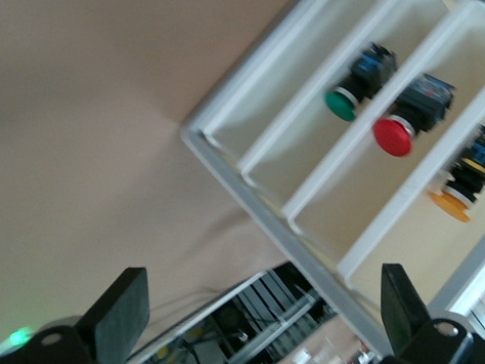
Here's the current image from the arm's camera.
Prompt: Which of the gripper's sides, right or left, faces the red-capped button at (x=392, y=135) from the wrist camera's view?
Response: Right

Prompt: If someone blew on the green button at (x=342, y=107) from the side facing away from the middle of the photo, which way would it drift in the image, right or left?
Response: Left

